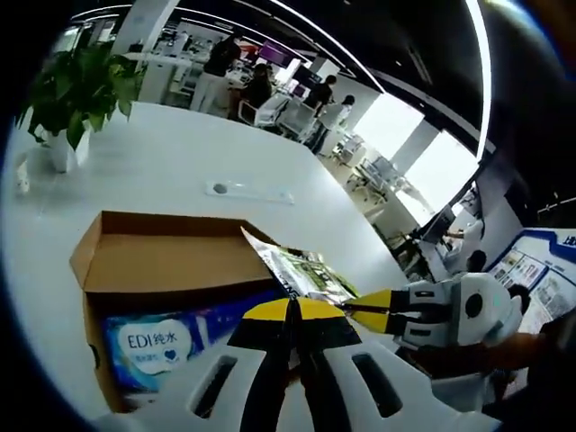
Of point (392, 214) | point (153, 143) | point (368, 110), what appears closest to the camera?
point (153, 143)

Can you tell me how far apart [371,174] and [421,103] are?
266.6cm

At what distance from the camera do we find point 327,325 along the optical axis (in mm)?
72

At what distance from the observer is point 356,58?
360.7 cm

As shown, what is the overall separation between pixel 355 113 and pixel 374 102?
77.7 centimetres

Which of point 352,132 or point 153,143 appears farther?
point 352,132

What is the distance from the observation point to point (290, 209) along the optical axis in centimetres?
59.4

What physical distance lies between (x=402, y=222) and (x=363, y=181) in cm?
226.7

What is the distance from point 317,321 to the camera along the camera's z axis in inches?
2.96

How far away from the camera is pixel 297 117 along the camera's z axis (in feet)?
9.46

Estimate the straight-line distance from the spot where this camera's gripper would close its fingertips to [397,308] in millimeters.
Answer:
123

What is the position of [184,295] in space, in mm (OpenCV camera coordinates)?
(-137, 100, 192)

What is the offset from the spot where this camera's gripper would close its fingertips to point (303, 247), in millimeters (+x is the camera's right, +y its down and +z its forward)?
(28, 37, 375)

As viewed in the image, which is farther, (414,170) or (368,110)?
(368,110)

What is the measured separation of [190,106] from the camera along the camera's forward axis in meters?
2.17

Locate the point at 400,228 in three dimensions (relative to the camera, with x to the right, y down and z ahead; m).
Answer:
(1.303, 0.164, 2.082)

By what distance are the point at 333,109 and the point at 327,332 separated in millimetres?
3872

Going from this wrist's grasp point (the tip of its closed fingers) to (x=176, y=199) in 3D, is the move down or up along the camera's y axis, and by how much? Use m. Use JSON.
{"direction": "up", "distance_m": 0.086}

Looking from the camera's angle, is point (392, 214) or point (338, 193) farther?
point (392, 214)

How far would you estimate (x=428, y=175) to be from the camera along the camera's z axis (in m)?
3.85

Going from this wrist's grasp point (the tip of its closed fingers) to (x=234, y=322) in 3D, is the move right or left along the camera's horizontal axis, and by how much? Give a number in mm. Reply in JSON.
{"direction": "left", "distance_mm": 79}

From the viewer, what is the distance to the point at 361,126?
16.601 feet

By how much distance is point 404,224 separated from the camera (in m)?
2.02

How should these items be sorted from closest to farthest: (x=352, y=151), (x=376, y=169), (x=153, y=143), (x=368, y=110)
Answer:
1. (x=153, y=143)
2. (x=376, y=169)
3. (x=352, y=151)
4. (x=368, y=110)

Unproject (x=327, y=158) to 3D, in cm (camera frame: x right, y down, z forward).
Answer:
(77.1, -130.6, 427.1)

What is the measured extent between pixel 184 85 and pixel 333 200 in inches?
112.71

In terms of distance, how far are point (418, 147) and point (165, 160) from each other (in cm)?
538.1
